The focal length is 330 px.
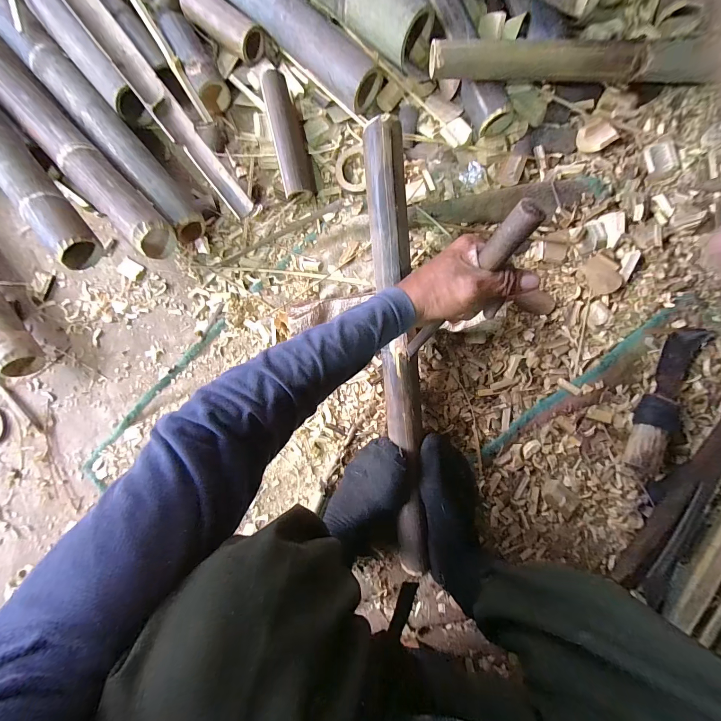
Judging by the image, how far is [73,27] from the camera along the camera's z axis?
54.1cm

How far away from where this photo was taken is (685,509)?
1.586 ft

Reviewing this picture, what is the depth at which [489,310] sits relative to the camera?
341 mm

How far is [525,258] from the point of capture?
1.756 ft

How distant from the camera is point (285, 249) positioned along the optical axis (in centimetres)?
57.5

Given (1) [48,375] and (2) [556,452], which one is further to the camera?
(1) [48,375]

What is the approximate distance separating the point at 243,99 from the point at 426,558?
0.823 meters

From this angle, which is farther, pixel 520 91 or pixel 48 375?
pixel 48 375

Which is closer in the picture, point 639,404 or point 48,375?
point 639,404

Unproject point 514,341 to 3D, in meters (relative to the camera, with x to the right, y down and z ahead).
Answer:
(0.252, -0.031, 0.538)

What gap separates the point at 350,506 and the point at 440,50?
649 millimetres

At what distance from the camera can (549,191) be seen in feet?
1.684

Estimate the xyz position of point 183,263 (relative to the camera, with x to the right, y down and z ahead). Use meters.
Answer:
(-0.316, -0.174, 0.589)

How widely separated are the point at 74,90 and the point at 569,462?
100.2cm

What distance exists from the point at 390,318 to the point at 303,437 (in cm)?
32.5

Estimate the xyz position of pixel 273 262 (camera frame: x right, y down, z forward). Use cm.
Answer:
(-15.2, -17.2, 57.6)

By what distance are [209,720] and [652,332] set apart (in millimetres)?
660

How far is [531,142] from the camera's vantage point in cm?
53.4

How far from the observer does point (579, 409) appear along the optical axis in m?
0.512

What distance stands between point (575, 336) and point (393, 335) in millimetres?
364

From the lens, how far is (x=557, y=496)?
51.8cm
